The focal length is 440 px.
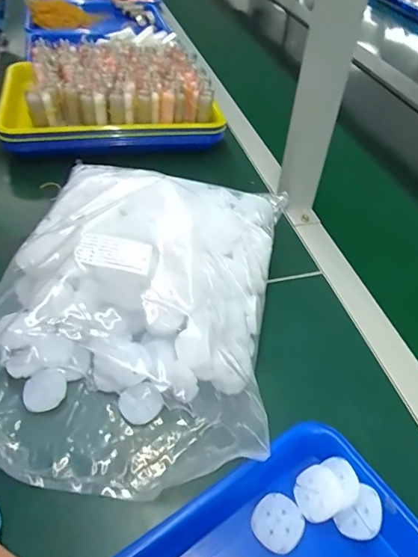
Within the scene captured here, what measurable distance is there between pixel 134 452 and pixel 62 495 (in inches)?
2.32

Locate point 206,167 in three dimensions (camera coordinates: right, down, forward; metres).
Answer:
(-0.005, -0.184, 0.727)

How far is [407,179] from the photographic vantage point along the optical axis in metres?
0.837

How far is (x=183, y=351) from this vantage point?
40.7 centimetres

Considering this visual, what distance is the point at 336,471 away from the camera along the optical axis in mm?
344

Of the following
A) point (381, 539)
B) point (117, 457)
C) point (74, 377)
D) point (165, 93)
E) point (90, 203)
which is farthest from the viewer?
point (165, 93)

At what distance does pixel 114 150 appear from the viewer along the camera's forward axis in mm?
674

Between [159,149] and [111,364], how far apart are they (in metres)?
0.391

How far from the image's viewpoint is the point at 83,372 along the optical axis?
0.422 metres

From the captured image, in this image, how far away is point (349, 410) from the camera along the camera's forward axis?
45.7 cm

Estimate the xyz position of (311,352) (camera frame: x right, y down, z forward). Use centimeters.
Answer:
(11.1, 7.9, 47.9)

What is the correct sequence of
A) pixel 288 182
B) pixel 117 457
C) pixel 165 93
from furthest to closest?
pixel 165 93, pixel 288 182, pixel 117 457

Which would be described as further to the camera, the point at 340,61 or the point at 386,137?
the point at 386,137

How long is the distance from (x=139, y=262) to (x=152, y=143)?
35.2cm

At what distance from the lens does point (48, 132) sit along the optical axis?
651 millimetres

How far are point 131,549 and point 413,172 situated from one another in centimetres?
78.4

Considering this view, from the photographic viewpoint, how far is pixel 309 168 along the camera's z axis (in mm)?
578

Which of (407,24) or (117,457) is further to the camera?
(407,24)

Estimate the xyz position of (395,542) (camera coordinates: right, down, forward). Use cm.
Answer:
(13.7, 19.2, 33.1)

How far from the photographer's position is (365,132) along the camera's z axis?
0.793 metres

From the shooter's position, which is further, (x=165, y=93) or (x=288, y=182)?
(x=165, y=93)

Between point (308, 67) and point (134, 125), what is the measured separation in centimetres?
28.7
